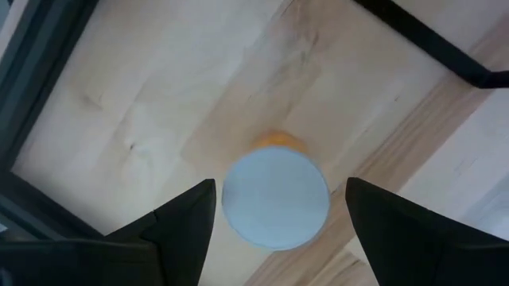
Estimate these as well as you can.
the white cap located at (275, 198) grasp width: 2 in
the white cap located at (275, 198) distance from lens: 4 in
